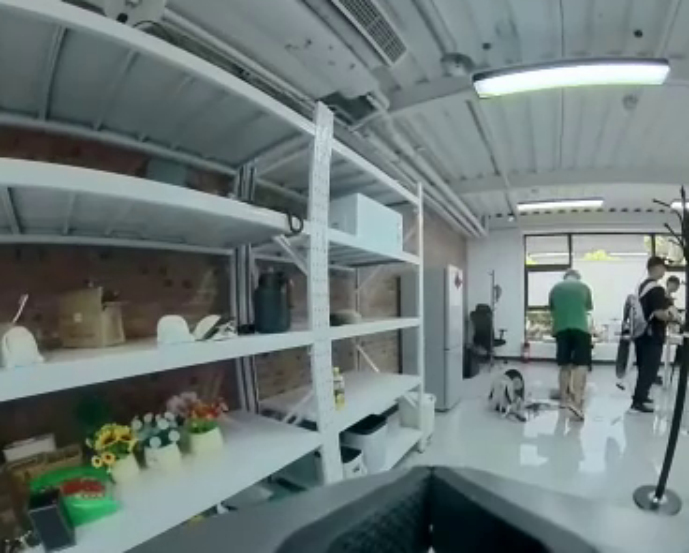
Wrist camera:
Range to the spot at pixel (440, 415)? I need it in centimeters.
239
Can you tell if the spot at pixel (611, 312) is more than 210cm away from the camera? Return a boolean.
true
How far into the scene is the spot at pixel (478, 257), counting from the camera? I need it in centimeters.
512
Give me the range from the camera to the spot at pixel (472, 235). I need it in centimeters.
512
